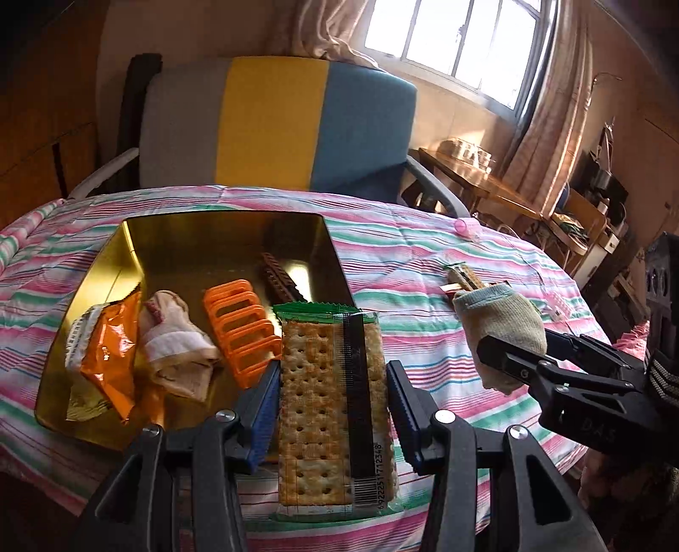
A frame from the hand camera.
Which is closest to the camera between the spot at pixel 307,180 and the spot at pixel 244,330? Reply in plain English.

Between the spot at pixel 307,180 and the spot at pixel 244,330, the lens is nearest to the spot at pixel 244,330.

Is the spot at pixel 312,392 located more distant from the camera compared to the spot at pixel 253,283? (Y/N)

N.

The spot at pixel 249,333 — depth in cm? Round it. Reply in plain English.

The range from the camera to the spot at pixel 249,333 is 20 cm.

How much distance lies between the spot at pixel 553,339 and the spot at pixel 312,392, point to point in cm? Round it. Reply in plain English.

The straight-line distance between the spot at pixel 553,339 and the spot at pixel 312,392 is 18 cm.

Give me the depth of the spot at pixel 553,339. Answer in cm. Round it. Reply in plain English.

The z-distance from the camera to the spot at pixel 553,339 is 15 cm.

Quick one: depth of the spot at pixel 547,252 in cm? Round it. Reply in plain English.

The distance between the camera and the spot at pixel 547,252 comes out to 147 cm.

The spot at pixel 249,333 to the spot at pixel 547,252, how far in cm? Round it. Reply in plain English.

The distance separating the spot at pixel 249,333 and the spot at pixel 547,252 is roughly 214 cm.

